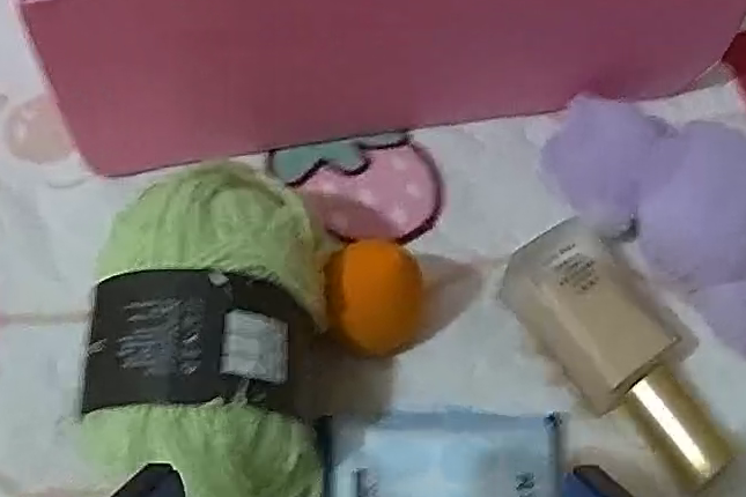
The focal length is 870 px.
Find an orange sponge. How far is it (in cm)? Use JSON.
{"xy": [377, 296], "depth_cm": 29.5}
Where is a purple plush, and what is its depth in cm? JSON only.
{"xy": [689, 198], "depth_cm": 32.2}
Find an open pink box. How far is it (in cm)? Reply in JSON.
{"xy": [360, 30], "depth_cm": 30.3}
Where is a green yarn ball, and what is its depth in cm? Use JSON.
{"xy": [204, 342], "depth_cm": 24.9}
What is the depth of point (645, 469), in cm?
30.2
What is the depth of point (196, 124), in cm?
33.3
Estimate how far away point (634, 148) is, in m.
0.335
